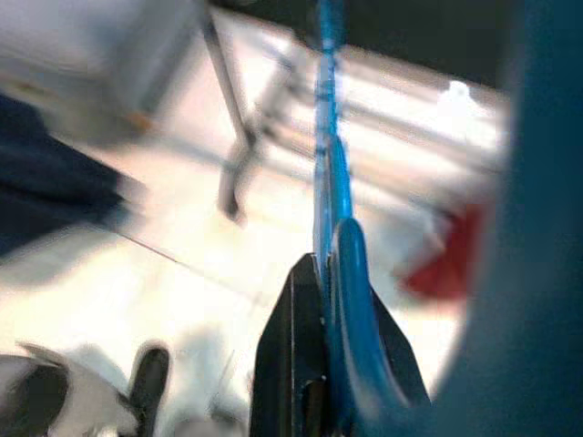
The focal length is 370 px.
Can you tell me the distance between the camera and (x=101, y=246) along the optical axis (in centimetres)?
80.2

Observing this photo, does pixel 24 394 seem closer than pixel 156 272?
Yes

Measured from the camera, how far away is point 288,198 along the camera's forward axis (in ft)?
2.623

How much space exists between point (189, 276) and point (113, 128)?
432mm

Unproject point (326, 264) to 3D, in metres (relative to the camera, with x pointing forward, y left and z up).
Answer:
(0.093, -0.009, -0.014)

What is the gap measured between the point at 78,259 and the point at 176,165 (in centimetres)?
29.5

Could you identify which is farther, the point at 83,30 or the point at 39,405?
the point at 83,30

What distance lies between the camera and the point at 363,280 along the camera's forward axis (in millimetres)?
67

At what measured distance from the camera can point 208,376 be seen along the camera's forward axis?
26.64 inches

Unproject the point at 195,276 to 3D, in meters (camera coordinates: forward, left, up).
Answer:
(0.757, 0.198, -0.135)

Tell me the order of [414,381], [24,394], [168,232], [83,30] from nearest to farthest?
1. [414,381]
2. [24,394]
3. [83,30]
4. [168,232]

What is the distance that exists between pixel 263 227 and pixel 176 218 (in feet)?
0.647

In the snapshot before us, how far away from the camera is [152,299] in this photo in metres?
0.747

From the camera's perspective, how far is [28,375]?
38.2cm

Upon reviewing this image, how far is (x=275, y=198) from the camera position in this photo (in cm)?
80.1

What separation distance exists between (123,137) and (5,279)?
0.406 metres

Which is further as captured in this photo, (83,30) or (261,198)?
(261,198)

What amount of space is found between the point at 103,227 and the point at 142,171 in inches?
6.01

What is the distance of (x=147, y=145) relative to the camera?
88.2cm

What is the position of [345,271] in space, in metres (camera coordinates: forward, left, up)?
(0.068, -0.010, -0.011)

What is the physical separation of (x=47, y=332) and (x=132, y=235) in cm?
25.1

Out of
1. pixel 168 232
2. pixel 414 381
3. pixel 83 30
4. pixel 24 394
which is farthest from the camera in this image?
pixel 168 232

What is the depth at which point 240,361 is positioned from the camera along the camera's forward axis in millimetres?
684
